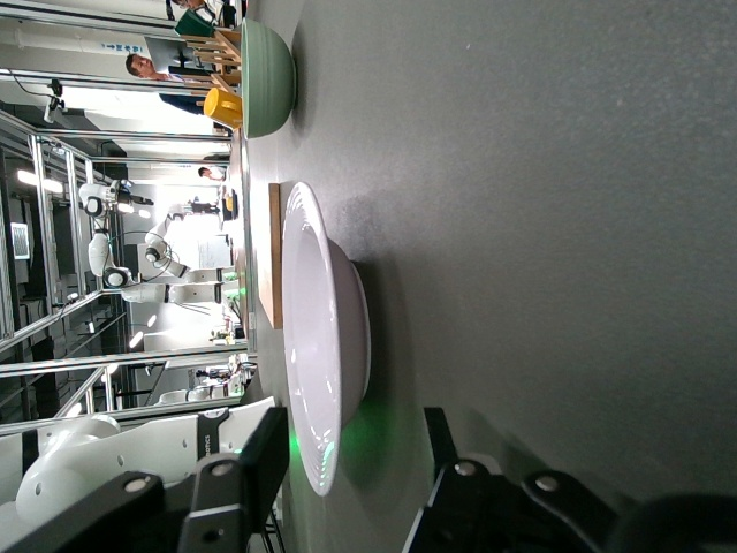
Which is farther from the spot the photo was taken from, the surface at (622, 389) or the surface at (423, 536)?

the surface at (622, 389)

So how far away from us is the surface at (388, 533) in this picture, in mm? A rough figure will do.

~271 millimetres

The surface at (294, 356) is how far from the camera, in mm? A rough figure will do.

~411 millimetres

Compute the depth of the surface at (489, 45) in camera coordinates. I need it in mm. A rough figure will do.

~152 millimetres

